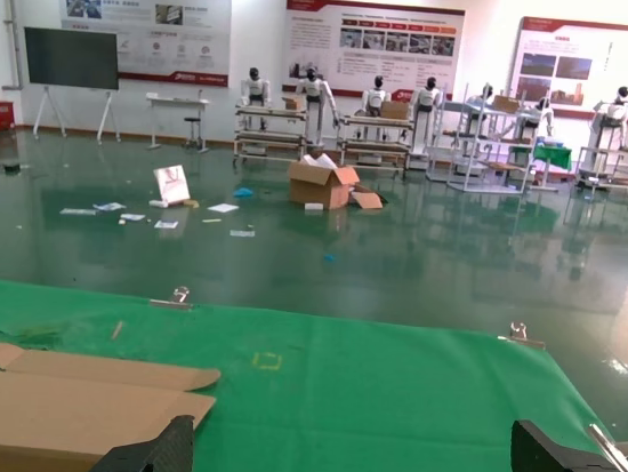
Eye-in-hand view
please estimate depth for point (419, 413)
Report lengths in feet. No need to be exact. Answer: 2 feet
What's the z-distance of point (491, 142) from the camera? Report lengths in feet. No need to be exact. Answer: 21 feet
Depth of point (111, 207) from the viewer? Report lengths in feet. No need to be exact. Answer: 13 feet
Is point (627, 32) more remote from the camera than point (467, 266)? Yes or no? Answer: yes
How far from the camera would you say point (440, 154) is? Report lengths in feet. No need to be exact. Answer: 23 feet
